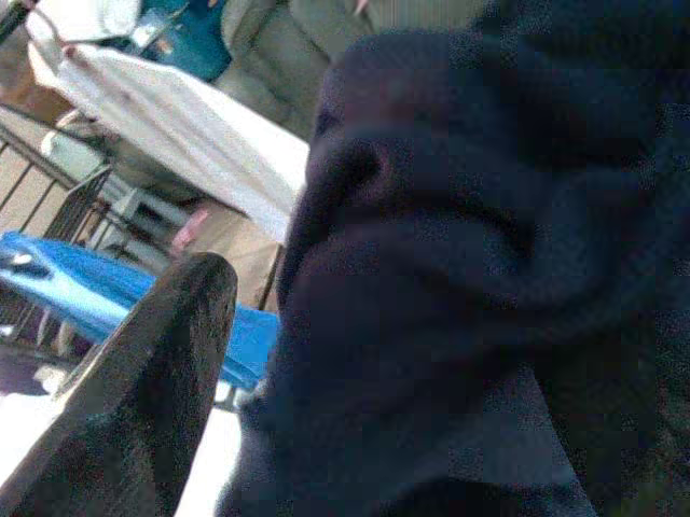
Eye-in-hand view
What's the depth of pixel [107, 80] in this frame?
About 0.705 meters
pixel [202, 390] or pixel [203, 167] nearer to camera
Pixel [202, 390]
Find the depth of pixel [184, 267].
About 0.085 meters
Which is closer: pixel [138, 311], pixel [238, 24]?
Pixel [138, 311]
